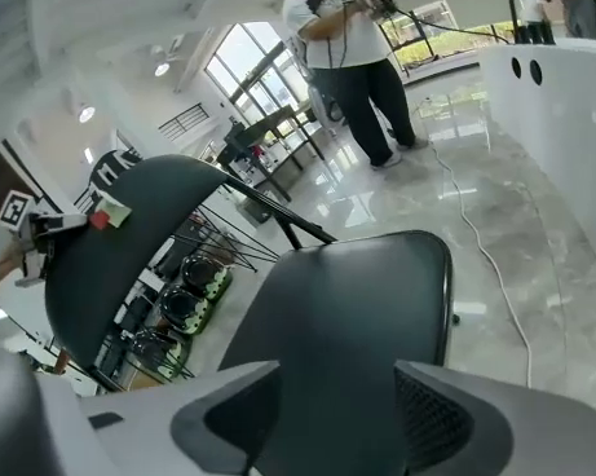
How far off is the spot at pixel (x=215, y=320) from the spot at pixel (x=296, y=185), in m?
1.784 metres

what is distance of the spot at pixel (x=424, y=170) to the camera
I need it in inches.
41.1 inches

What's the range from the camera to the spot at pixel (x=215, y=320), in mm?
1432 millimetres

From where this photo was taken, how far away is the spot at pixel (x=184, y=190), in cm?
37.7 centimetres

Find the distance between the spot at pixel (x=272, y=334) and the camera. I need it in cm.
30.7 centimetres

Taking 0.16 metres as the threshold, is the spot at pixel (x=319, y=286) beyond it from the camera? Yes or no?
Yes

